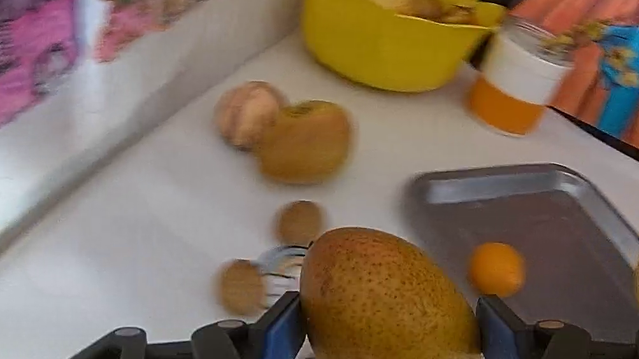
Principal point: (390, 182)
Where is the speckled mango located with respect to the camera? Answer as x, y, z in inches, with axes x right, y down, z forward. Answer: (0.0, 1.4, 4.6)
